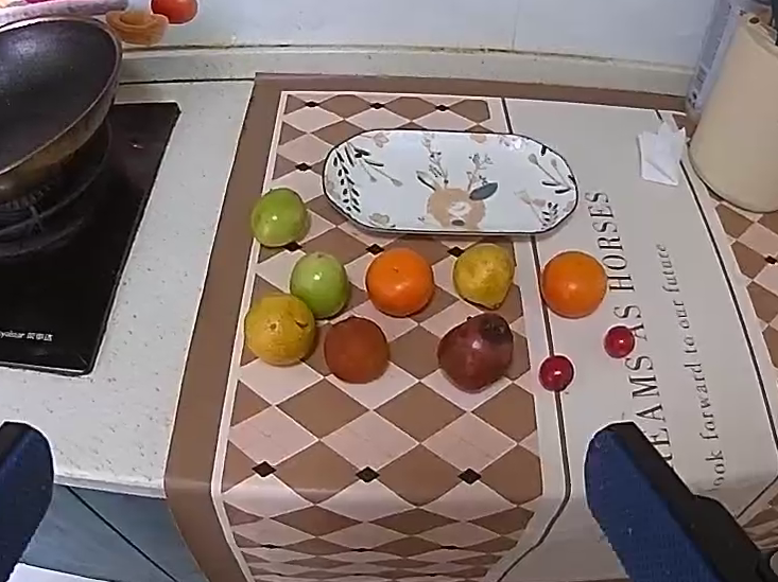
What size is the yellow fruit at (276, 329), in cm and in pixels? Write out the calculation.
Actual size ≈ 6.0 cm
Edge pixels: (244, 329), (315, 329)
Apparent size = 315 - 244 = 71 px
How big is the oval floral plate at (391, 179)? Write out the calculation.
Actual size ≈ 28.0 cm
Edge pixels: (322, 178), (575, 187)
Apparent size = √((575 - 322)² + (187 - 178)²) = 253 px
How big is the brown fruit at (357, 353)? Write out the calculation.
Actual size ≈ 5.7 cm
Edge pixels: (341, 322), (371, 380)
Apparent size = √((371 - 341)² + (380 - 322)²) = 65 px
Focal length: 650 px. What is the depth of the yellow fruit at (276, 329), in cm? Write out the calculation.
Depth = focal length · actual size / apparent size = 650 · 6.0 / 71 = 54.9 cm
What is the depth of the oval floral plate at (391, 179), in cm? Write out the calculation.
Depth = focal length · actual size / apparent size = 650 · 28.0 / 253 = 71.9 cm
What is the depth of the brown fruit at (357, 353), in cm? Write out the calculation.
Depth = focal length · actual size / apparent size = 650 · 5.7 / 65 = 57.0 cm
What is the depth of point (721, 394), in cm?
52.0
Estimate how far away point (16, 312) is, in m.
0.616
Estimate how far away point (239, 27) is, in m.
0.825
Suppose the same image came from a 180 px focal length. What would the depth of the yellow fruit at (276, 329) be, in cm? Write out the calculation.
Depth = focal length · actual size / apparent size = 180 · 6.0 / 71 = 15.2 cm
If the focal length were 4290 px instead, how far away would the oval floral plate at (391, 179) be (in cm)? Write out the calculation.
Depth = focal length · actual size / apparent size = 4290 · 28.0 / 253 = 474.8 cm
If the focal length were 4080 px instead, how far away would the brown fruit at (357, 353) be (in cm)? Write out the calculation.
Depth = focal length · actual size / apparent size = 4080 · 5.7 / 65 = 357.8 cm
